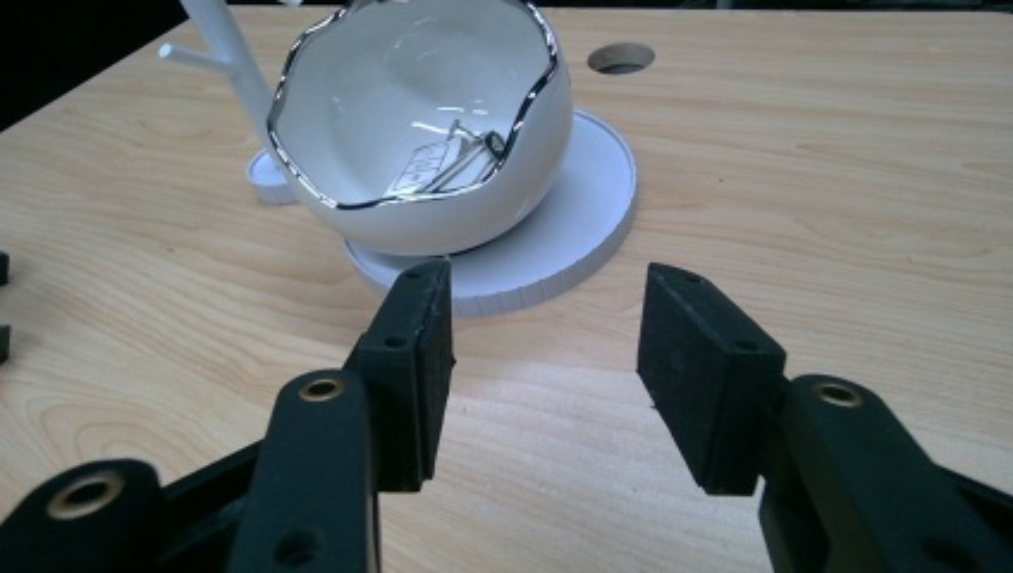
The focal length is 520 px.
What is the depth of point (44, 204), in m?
0.393
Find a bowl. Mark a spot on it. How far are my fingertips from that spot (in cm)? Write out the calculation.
Where the fingertips would meet: pixel (546, 316), depth ≈ 11.2 cm
Bowl: pixel (419, 118), depth ≈ 28.6 cm
Forward = object depth - fingertip depth = 28.6 - 11.2 = 17.4 cm
Right of the fingertips ≈ -5.6 cm
Down from the fingertips ≈ -9.9 cm
Straight-line distance = sqrt(forward^2 + right^2 + down^2) = sqrt(17.4^2 + (-5.6)^2 + (-9.9)^2) = 20.8 cm
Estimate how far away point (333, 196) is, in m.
0.263
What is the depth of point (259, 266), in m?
0.301
